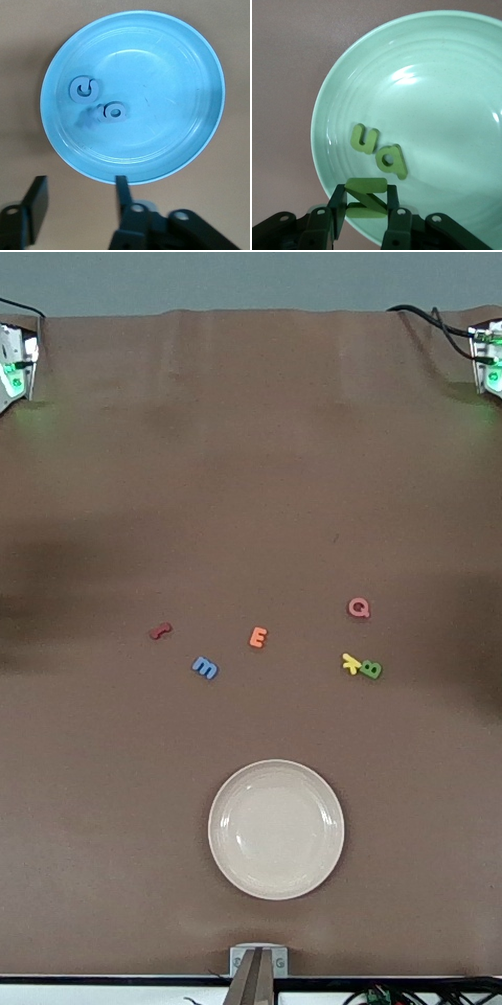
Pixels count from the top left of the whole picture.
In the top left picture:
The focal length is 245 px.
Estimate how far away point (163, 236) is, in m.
0.103
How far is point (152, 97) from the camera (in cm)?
27.9
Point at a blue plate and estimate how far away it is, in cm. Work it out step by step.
Position in the image: (177, 74)
Edges: (40, 97), (224, 97)
Size in the image = 224 - 40 = 184 px
Physical size ≈ 19.5 cm
Distance = focal length * physical size / size in the image = 245 * 19.5 / 184 = 26.0 cm
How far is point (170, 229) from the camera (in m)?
0.105
